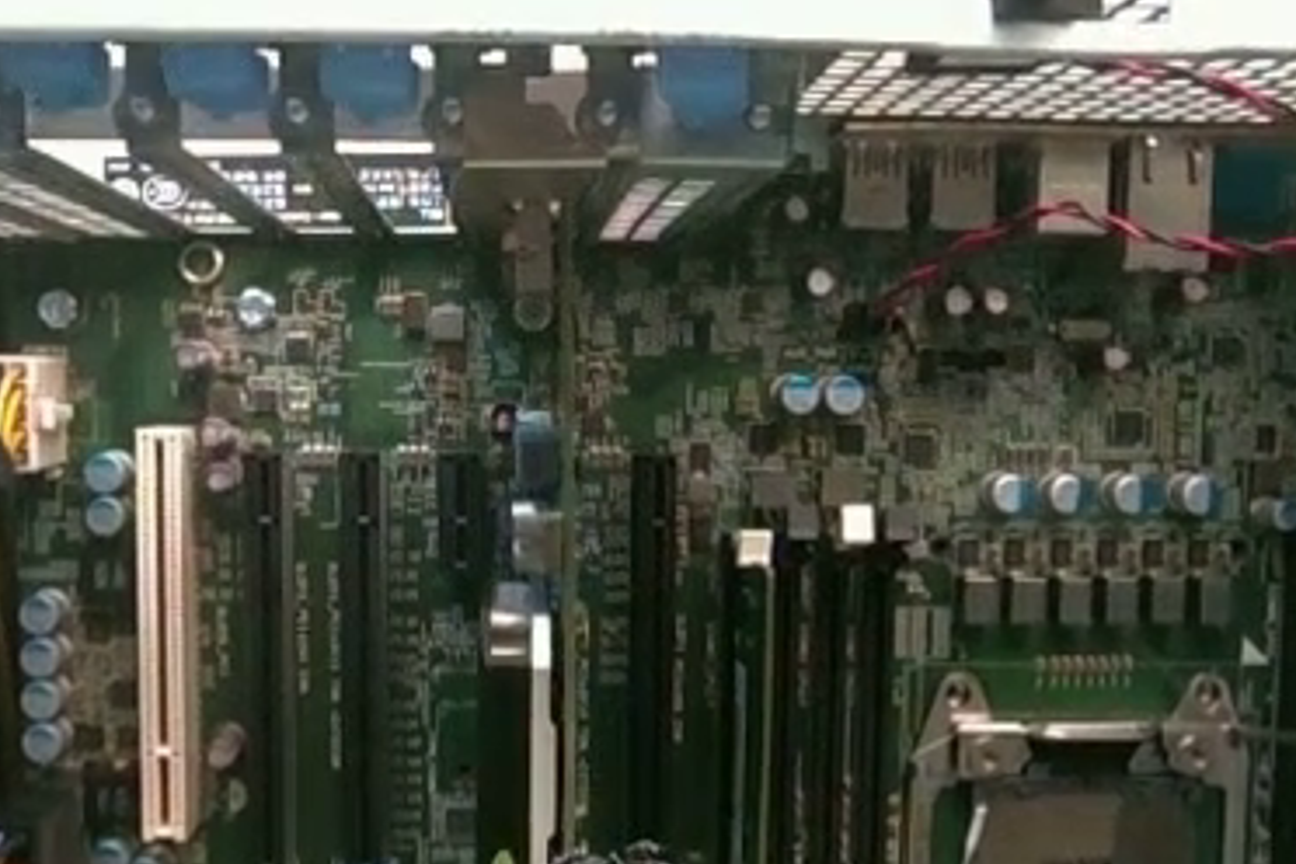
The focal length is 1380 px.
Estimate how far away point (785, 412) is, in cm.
29.4
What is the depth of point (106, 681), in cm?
29.4
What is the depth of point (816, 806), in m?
0.297
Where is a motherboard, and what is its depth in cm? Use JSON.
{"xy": [465, 555], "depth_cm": 29.2}
